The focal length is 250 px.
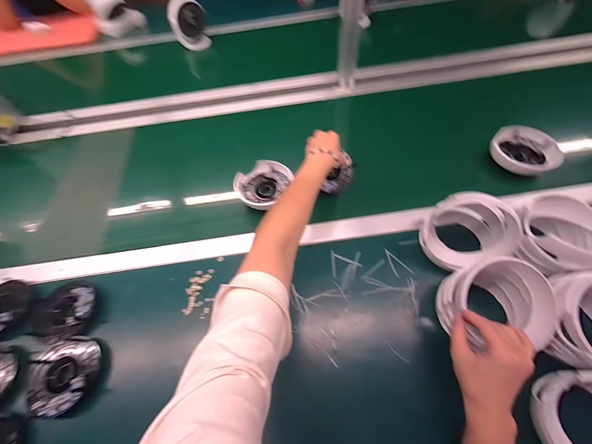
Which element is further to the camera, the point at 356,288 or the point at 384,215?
the point at 384,215

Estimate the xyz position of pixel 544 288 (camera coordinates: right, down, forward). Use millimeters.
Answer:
(322, 86, 324)

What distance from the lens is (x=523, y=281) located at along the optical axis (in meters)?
0.345

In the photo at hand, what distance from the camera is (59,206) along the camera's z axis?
56.1 cm

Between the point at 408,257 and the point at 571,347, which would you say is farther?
the point at 408,257

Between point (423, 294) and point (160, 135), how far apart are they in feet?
3.125

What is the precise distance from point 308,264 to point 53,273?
48.0cm

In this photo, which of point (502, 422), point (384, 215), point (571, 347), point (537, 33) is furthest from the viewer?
point (537, 33)

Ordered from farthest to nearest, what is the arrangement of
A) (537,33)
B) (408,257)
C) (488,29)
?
(488,29) > (537,33) > (408,257)

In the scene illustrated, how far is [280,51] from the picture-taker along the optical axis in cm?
92.6

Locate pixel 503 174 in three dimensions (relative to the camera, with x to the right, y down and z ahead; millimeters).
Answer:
(458, -105, 551)

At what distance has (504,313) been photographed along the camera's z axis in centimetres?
39.4

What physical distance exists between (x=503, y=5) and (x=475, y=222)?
1292mm

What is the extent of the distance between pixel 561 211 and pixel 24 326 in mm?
913

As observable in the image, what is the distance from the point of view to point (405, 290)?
0.414 m

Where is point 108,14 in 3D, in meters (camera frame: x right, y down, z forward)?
(-0.783, -0.867, 1.047)

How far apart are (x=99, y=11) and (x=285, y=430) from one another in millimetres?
1556

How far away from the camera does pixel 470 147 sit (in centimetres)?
60.0

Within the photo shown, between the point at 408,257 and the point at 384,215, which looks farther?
the point at 384,215

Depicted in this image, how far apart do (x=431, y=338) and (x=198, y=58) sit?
1.165 m

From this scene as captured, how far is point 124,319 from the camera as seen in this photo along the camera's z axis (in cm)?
42.7

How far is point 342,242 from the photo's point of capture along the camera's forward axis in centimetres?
46.6

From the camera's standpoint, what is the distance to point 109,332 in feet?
1.365
